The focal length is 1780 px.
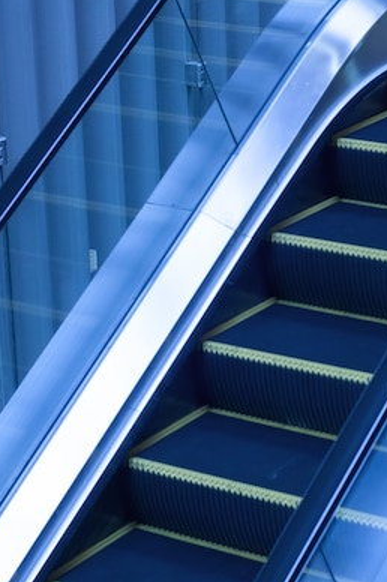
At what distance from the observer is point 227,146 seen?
6114 millimetres

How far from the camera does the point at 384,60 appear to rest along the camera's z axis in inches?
259

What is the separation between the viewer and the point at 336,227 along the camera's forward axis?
242 inches

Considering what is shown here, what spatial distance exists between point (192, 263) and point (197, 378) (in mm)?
379

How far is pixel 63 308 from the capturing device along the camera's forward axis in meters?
5.66

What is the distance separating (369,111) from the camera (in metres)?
6.64

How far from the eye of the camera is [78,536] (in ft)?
17.9

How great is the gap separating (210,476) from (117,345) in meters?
0.53

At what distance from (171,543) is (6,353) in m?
0.78

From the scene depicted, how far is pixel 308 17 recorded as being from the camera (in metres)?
6.45

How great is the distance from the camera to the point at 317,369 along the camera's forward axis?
559cm

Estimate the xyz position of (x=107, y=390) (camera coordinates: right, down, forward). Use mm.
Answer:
(-269, 311, 5549)

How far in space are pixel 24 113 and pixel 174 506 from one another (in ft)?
8.68

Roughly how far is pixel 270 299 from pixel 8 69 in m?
1.99

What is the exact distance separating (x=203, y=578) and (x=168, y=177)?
4.71ft

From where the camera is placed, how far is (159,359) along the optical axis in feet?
18.5

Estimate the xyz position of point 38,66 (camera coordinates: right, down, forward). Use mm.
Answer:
(-671, -969, 7713)

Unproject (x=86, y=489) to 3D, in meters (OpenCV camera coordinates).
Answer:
(-0.32, 0.60, 5.39)
